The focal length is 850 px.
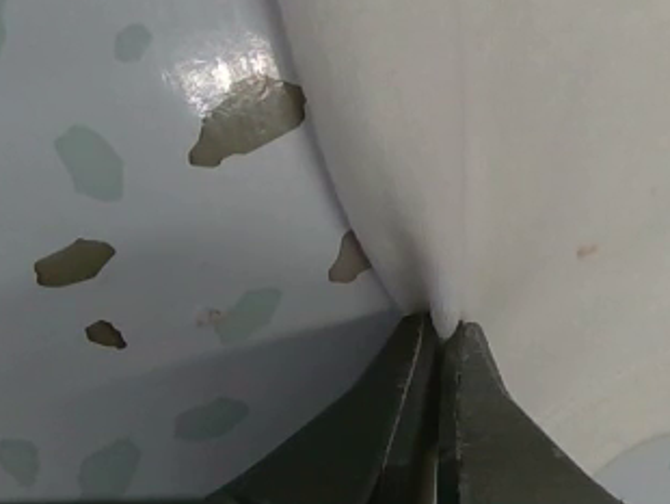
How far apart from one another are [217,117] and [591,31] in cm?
6.5

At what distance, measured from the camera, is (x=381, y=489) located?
80 millimetres

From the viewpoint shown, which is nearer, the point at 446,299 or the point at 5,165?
the point at 5,165

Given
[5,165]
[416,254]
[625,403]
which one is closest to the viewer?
[5,165]

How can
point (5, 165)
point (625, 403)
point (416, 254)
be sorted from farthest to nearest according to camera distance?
point (625, 403), point (416, 254), point (5, 165)

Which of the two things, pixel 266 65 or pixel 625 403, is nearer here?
pixel 266 65

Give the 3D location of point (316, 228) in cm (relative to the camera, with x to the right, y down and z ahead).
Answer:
(-0.3, -0.4, 13.8)

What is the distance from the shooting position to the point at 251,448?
0.15 meters

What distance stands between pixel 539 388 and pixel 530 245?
0.03 metres

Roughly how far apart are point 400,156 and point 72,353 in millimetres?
56

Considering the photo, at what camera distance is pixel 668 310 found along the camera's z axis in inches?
6.64

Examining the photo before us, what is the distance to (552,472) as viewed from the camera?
0.08m

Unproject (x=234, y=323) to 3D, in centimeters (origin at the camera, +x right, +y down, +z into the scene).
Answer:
(-1.5, 1.1, 13.8)

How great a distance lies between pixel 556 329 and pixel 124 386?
0.08m

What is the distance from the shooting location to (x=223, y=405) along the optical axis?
0.14 meters

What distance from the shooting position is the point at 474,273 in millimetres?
147

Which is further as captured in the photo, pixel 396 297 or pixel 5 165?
pixel 396 297

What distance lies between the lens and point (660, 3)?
142mm

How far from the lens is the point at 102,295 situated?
0.424 ft

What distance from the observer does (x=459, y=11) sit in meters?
0.13

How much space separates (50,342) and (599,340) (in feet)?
0.33

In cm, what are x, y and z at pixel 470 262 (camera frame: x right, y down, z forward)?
(2.4, 0.2, 14.6)
